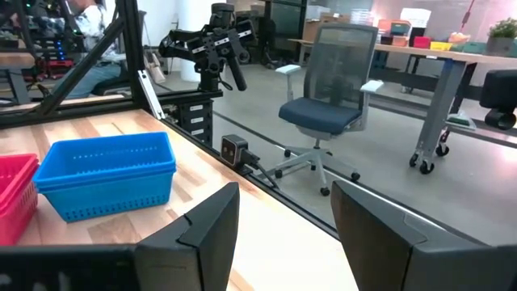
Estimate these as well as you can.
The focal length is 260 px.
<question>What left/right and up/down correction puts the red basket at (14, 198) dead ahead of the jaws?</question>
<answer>left by 27.4 centimeters and down by 8.9 centimeters</answer>
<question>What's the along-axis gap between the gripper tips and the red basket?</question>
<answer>about 14.5 centimeters</answer>
